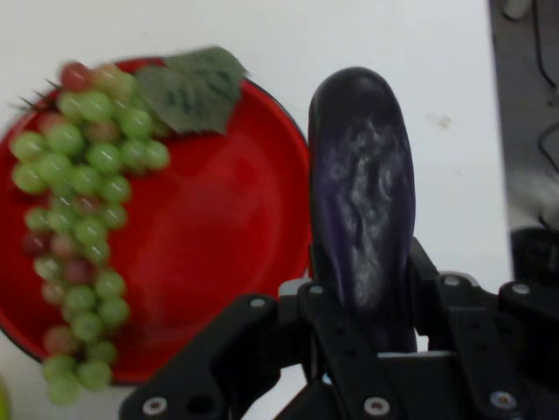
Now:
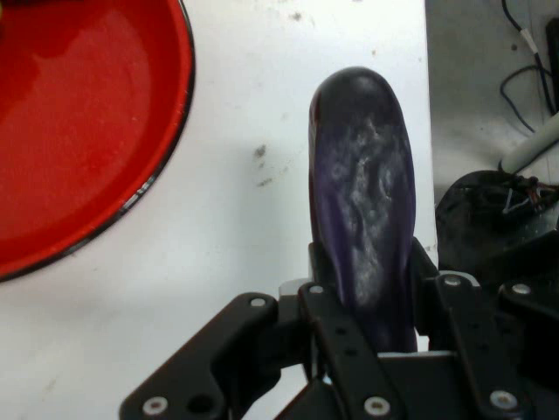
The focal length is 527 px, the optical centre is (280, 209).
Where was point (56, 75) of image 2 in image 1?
[199, 191]
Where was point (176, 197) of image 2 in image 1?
hidden
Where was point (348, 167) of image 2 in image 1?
moved
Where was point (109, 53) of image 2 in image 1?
[240, 172]
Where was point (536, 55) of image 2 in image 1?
out of view
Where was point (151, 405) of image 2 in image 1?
on the gripper
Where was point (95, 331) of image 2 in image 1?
out of view
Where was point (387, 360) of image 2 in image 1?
on the gripper
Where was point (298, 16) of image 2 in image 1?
hidden
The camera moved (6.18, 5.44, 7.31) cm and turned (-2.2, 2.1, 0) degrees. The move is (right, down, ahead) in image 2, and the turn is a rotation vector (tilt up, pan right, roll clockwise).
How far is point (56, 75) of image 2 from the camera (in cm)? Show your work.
Match in image 1: (199, 191)
Lens distortion: small
Corrected for the turn = (199, 191) rotated by (2.2, -2.1, 0) degrees = (179, 171)
Disparity in x = 179 - 56 = 123 px
Pixels from centre = 179 - 280 = -101 px
Depth = (focal length × move right - pixels from centre × move ahead) / disparity = (527 × 6.18 - (-101) × 7.31) / 123 = (3256.86 - (-738.31)) / 123 = 3995.17 / 123 = 32.5 cm
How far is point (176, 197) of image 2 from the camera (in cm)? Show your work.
Match in image 1: hidden, so can't triangulate
Depth by eye ≈ 31.4 cm
